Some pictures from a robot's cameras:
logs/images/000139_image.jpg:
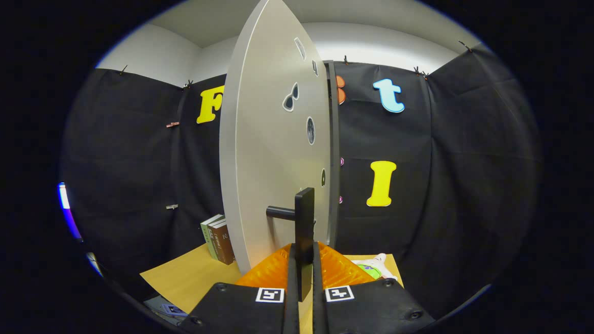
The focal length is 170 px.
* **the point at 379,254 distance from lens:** 0.578 m
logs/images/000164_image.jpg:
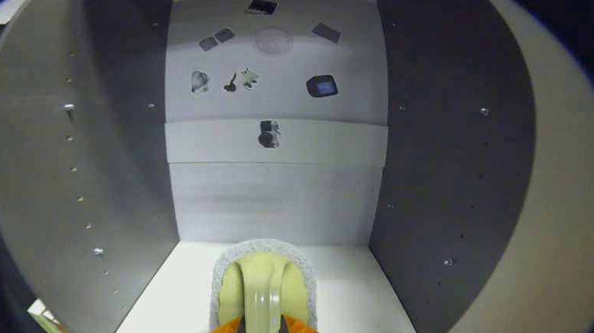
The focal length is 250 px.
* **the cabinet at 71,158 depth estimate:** 0.151 m
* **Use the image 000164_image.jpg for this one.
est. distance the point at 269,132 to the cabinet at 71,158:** 0.273 m
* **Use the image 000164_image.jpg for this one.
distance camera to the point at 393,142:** 0.363 m
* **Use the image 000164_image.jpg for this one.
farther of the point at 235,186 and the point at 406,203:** the point at 235,186
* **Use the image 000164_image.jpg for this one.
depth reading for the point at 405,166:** 0.329 m
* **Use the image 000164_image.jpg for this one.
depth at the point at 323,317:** 0.241 m
